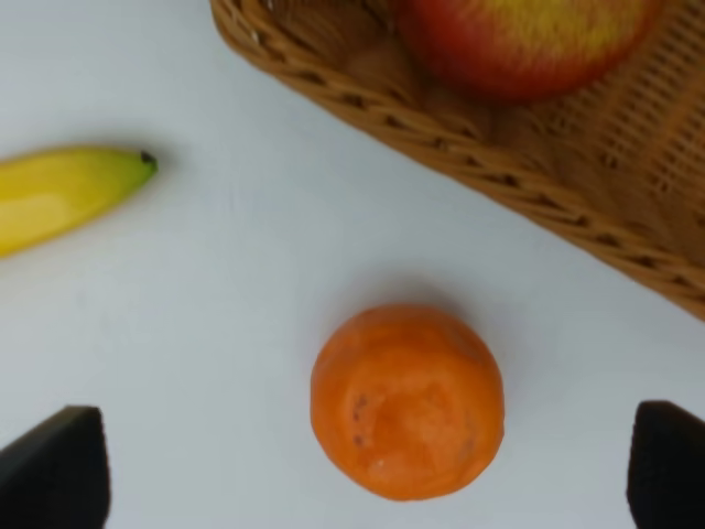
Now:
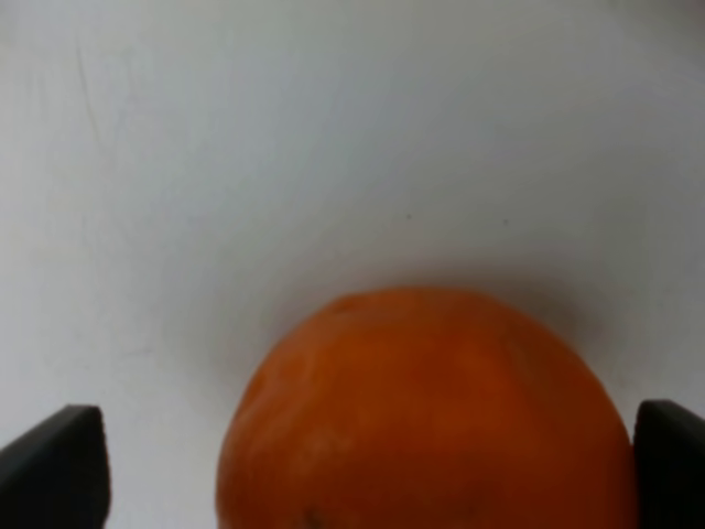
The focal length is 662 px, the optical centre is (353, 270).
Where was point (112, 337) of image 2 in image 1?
[230, 338]
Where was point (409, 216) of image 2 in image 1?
[384, 271]
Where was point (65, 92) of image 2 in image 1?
[213, 213]
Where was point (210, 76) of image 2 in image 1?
[286, 205]
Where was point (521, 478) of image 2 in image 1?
[438, 382]
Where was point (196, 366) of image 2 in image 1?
[274, 352]
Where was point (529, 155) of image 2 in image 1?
[442, 240]
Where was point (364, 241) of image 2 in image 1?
[361, 284]
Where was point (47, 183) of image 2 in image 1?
[201, 259]
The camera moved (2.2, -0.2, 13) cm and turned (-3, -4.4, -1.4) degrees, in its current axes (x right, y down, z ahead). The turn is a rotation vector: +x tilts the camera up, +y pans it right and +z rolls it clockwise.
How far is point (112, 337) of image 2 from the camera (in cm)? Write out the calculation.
Match in image 1: (230, 338)
Lens distortion: small
With the camera's turn undone = (230, 338) rotated by (3, 4.4, 1.4) degrees = (281, 300)
Shift in x = 281 - 112 = 169 px
Pixels from centre = 281 - 353 = -72 px
Depth = (focal length * move right - pixels from centre * move ahead) / shift = (662 * 2.2 - (-72) * 13) / 169 = (1456.4 - (-936)) / 169 = 2392.4 / 169 = 14.2 cm
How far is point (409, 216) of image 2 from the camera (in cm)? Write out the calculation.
Match in image 1: (384, 271)
Lens distortion: small
With the camera's turn undone = (384, 271) rotated by (3, 4.4, 1.4) degrees = (436, 238)
Shift in x = 436 - 409 = 27 px
Pixels from centre = 436 - 353 = 83 px
Depth = (focal length * move right - pixels from centre * move ahead) / shift = (662 * 2.2 - 83 * 13) / 27 = (1456.4 - 1079) / 27 = 377.4 / 27 = 14.0 cm
